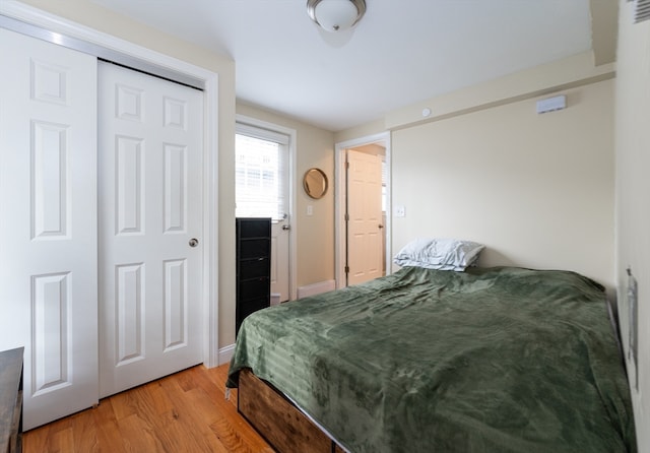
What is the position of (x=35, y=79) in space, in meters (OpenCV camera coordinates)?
(-1.51, -0.76, 1.51)

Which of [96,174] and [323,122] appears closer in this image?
[96,174]

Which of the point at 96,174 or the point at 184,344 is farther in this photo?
the point at 184,344

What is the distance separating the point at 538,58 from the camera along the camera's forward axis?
224 cm

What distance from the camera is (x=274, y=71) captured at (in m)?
2.43

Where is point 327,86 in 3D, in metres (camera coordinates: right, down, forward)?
(0.02, -1.29, 2.70)

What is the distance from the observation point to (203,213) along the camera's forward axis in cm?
214

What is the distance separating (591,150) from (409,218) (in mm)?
1579

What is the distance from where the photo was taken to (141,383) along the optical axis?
75.1 inches

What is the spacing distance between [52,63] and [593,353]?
9.38 feet

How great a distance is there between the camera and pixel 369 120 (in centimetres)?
362

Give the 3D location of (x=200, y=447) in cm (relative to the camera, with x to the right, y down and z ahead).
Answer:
(-60, 107, 141)

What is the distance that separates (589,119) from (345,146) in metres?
2.50

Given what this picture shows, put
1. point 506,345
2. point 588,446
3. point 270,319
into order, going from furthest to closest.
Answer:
point 270,319
point 506,345
point 588,446

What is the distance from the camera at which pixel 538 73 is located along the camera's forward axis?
234 centimetres

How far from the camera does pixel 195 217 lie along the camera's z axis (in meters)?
2.12

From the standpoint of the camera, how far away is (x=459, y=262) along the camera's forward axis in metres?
2.45

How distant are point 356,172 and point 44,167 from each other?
334 centimetres

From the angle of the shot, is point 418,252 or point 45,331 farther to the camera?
point 418,252

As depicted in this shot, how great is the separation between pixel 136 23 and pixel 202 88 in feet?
1.62

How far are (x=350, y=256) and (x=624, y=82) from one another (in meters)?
3.26

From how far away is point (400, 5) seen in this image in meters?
1.68

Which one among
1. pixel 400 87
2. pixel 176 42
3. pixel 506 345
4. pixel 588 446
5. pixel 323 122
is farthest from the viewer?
pixel 323 122
